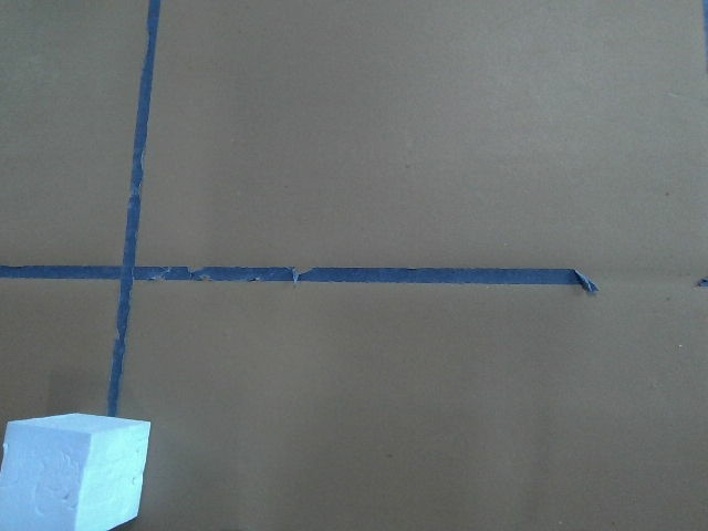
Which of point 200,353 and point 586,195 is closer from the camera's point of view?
point 586,195

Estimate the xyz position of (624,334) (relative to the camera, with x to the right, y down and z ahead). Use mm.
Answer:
(161, 42, 305)

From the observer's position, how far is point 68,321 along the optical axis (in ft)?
1.224

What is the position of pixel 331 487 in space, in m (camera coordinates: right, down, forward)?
(-0.015, 0.140, 0.321)

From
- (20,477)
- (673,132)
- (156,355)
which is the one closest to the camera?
(20,477)

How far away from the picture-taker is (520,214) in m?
0.328

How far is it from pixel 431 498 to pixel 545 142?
0.772 feet

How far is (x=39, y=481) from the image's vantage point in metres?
0.289

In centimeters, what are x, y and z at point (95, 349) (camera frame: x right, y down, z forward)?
(-18.6, 6.1, 36.5)

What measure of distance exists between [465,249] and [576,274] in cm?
6.9

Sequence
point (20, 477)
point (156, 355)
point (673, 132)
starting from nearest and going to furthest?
point (20, 477)
point (673, 132)
point (156, 355)

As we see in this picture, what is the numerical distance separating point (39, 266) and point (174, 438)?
17.0 cm

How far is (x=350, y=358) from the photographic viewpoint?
0.332 m

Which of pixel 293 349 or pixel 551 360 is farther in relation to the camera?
pixel 293 349

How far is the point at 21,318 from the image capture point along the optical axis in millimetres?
381

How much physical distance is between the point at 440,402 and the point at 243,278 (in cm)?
15.5

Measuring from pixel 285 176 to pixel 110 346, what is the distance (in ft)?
0.571

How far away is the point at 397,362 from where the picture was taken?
32.6 centimetres

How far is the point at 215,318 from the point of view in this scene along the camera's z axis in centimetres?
35.3

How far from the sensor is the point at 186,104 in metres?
0.386

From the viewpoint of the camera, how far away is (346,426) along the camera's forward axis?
325mm

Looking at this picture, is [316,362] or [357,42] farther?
[357,42]

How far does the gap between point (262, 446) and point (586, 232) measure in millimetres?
247
